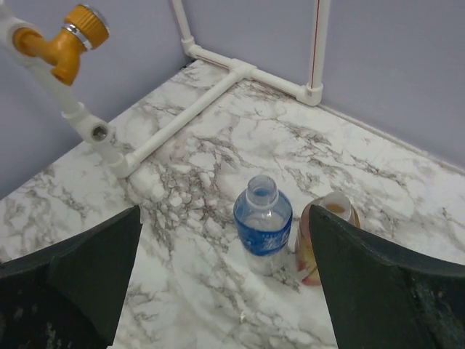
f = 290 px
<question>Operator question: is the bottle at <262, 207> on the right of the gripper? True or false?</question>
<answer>True</answer>
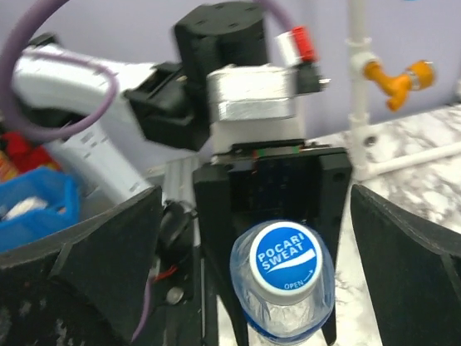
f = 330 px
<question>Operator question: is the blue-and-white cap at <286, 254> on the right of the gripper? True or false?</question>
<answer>True</answer>
